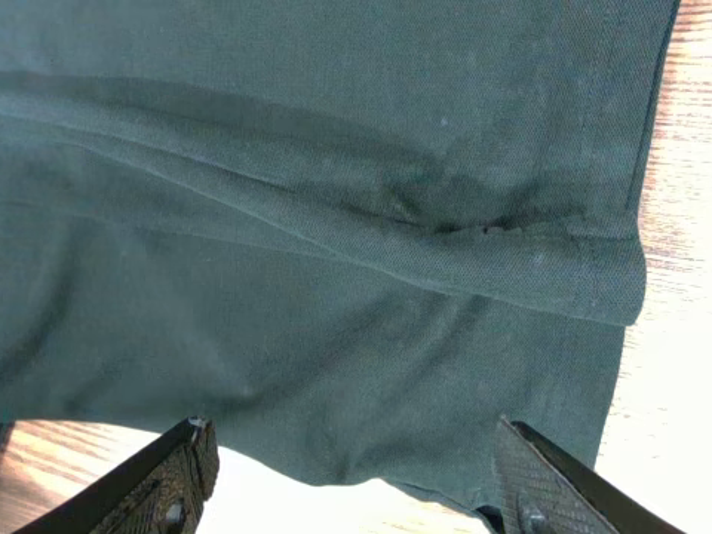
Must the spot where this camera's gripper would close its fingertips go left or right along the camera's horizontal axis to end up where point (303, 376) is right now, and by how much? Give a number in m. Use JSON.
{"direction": "left", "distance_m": 0.024}

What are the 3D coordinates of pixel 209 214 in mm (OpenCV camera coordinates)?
(-69, -25, 227)

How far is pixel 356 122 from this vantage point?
202 mm

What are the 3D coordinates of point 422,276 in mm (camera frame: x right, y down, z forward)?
(24, 3, 173)

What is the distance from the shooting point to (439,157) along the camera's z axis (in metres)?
0.194

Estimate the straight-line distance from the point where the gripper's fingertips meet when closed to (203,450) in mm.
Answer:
29

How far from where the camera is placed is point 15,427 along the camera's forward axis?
0.302 metres

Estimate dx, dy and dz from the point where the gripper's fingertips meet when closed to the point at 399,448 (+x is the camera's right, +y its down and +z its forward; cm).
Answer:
(2.0, 4.7, 12.0)

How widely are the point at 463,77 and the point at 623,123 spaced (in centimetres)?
6.1

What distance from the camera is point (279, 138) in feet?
0.693

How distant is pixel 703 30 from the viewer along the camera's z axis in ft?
0.528

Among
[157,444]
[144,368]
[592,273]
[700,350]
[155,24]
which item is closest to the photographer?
[157,444]

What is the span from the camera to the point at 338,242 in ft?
0.626

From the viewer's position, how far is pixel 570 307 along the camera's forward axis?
0.158 m

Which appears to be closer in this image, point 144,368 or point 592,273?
point 592,273

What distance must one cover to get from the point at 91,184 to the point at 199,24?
100 millimetres

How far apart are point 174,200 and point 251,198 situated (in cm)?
4.8

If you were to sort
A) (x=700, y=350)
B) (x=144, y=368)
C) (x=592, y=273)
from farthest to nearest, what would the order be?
1. (x=144, y=368)
2. (x=700, y=350)
3. (x=592, y=273)

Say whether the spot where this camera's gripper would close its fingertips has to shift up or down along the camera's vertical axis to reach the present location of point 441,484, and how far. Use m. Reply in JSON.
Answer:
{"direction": "down", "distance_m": 0.062}

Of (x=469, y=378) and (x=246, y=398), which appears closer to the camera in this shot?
(x=469, y=378)

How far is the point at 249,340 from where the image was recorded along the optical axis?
23.1 cm

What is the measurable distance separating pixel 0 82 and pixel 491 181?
0.266 meters

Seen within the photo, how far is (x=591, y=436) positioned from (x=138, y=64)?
0.861ft

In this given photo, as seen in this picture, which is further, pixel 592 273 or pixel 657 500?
pixel 657 500

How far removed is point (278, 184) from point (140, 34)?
0.342ft

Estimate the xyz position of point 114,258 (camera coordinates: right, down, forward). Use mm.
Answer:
(-126, -4, 250)

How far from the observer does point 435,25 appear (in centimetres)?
18.6
